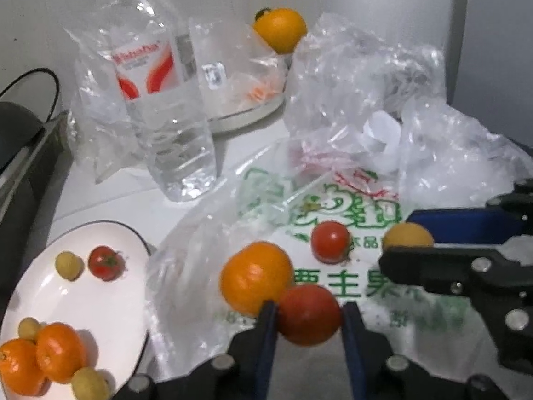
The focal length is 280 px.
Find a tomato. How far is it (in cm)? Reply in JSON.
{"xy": [310, 315], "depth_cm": 11.2}
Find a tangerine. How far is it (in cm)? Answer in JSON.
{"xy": [255, 276], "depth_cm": 14.1}
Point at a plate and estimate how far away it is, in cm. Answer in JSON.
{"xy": [80, 311], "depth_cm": 16.3}
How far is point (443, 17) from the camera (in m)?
0.549
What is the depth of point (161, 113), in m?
0.183
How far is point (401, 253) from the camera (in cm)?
11.4
